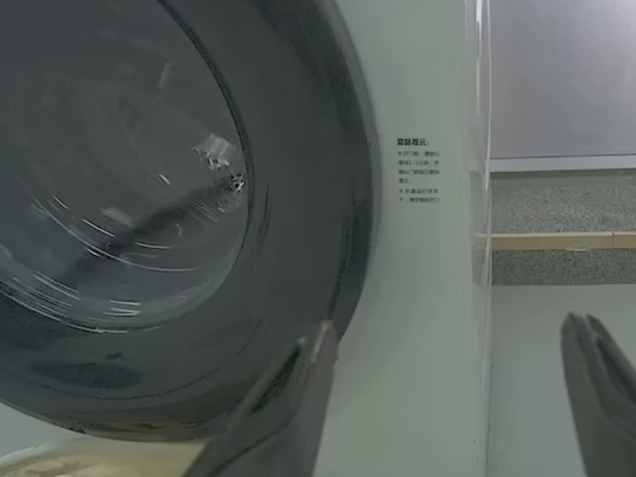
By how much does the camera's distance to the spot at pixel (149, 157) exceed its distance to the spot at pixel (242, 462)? about 42.3 cm
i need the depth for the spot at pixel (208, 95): about 44.1 cm
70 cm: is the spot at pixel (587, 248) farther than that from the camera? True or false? true
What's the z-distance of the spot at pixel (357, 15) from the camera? about 37.1 cm
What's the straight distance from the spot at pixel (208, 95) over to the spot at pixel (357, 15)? about 12.9 cm
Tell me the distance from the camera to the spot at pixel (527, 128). about 139.2 cm
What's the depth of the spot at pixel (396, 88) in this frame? about 38.3 cm
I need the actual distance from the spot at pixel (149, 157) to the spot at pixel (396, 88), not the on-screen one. about 22.3 cm
